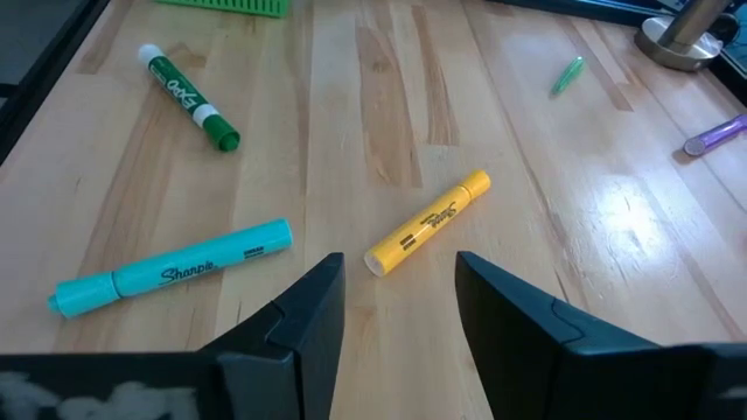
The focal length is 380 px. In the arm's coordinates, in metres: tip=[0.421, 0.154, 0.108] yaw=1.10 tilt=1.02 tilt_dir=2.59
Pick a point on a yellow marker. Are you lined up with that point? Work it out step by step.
Yellow marker: at (426, 222)
Going straight down, the gripper lands at: (360, 376)
Error right in the image ≈ 0.040 m
Error up in the image ≈ 0.095 m
Image right, in the arm's axes = (cos(yaw), sin(yaw)) = (cos(1.10), sin(1.10)) = (0.454, 0.891)
Image up, in the arm's axes = (-sin(yaw), cos(yaw)) = (-0.891, 0.454)
Move = error right · image right + error up · image up = 0.040 · (0.454, 0.891) + 0.095 · (-0.891, 0.454) = (-0.066, 0.079) m
New position = tip + move = (0.421, 0.154) + (-0.066, 0.079) = (0.355, 0.233) m
Length of the move = √((-0.066)² + 0.079²) = 0.103 m
Lined up (within 0.02 m)? 0.103 ≥ 0.02, so no
